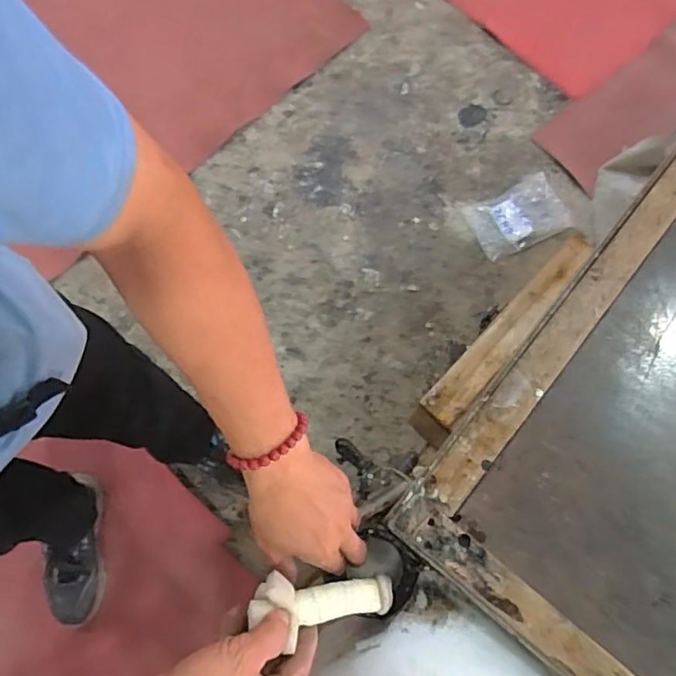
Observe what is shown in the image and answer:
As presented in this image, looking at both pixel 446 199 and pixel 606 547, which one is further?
pixel 446 199

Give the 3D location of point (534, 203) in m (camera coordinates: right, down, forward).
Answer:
(0.474, -0.324, 1.293)

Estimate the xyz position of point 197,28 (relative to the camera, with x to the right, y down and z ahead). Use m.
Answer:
(-0.351, -0.787, 1.451)

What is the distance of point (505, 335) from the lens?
814 mm

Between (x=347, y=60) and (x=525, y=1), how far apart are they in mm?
740

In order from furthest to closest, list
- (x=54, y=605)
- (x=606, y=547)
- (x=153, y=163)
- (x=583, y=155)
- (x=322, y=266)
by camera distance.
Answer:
(x=583, y=155) > (x=322, y=266) > (x=54, y=605) > (x=606, y=547) > (x=153, y=163)

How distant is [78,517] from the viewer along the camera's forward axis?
3.466 ft

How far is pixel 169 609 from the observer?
3.553ft

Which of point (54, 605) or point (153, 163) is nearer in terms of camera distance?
point (153, 163)

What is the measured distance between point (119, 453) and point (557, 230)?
1.088 m

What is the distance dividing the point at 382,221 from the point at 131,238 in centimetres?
103.9

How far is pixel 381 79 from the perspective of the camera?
142.7cm

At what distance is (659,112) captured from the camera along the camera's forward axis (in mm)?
1323

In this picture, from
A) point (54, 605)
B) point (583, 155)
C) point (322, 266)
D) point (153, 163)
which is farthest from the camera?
point (583, 155)

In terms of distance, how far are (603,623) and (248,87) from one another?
141.4 cm

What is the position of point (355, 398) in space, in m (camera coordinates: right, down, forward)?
(0.042, 0.133, 1.208)

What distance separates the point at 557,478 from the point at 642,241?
26.2 cm

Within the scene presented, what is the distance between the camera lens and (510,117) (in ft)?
4.493

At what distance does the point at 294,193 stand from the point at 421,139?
347mm

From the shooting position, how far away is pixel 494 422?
0.500m

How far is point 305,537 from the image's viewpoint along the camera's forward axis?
440 mm

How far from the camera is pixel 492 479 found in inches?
19.01
